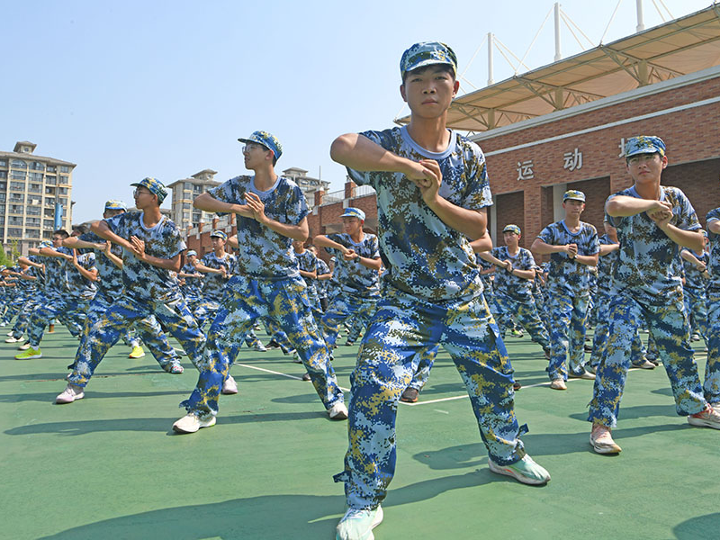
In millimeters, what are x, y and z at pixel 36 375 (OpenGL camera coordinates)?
(-4254, -1391, -7388)

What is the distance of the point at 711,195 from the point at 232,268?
50.4 feet

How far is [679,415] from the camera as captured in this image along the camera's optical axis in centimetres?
456

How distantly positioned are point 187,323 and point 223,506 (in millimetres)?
3086

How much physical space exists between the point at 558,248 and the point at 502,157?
17601 millimetres

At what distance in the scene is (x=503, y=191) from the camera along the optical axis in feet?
74.3

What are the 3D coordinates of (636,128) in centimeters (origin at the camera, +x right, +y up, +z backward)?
(910, 466, -1821)

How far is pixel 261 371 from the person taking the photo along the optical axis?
7843mm

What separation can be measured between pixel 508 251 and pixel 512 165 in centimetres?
1409

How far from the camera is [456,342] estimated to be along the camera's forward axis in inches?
111

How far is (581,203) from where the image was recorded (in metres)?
6.54

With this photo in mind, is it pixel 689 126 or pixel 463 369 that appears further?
pixel 689 126

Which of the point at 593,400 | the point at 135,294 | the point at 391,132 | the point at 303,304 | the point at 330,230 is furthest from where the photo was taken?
the point at 330,230

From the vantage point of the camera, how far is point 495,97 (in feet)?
85.1

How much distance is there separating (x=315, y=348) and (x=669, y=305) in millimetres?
2754

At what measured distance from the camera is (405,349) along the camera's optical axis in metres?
2.61

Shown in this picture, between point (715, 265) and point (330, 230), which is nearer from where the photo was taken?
point (715, 265)

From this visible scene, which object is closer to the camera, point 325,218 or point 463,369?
point 463,369

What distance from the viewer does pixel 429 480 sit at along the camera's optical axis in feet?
10.4

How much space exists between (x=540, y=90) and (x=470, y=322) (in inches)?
965

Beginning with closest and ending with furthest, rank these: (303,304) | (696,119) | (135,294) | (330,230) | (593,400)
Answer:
(593,400), (303,304), (135,294), (696,119), (330,230)

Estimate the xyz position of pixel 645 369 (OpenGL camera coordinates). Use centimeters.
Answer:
(411, -143, -797)

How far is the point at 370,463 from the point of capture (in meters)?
2.47
